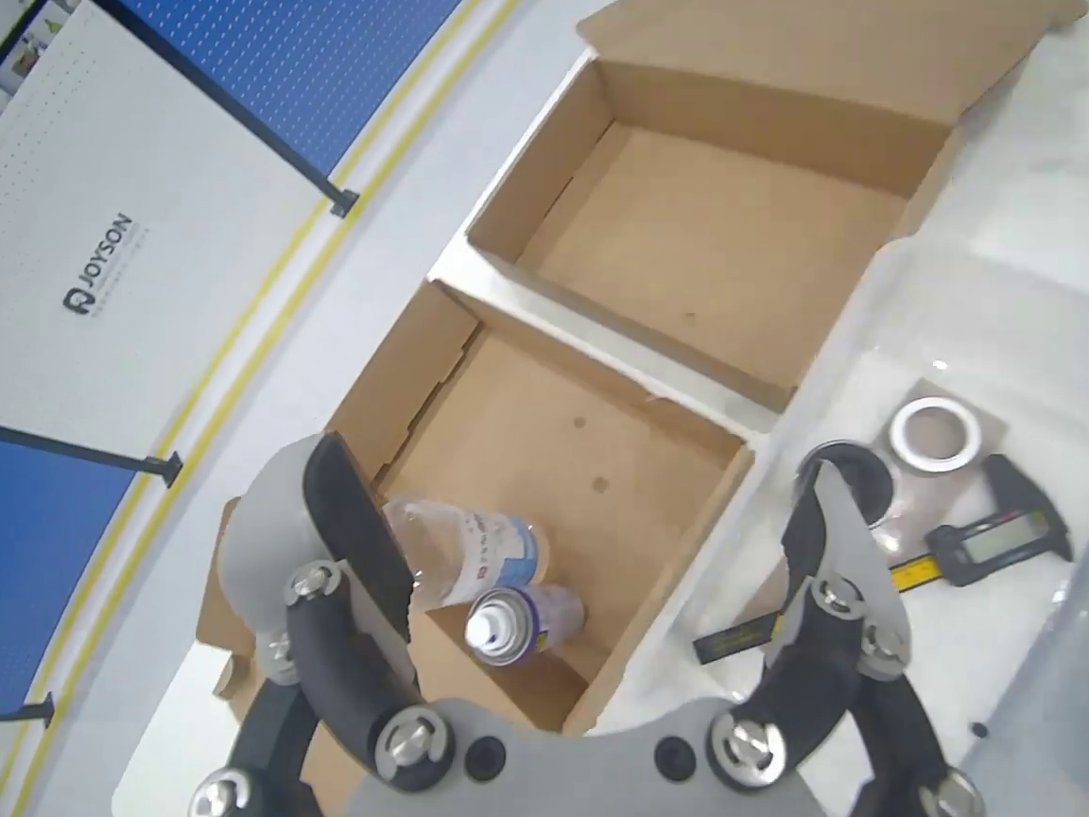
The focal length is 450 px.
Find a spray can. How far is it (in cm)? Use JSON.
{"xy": [510, 625], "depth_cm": 25.8}
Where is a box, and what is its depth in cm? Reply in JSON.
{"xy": [759, 122], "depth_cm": 36.3}
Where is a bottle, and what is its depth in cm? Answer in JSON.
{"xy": [460, 555], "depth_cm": 26.0}
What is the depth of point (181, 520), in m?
1.893
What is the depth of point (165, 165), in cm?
154.8
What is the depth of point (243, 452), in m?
1.842
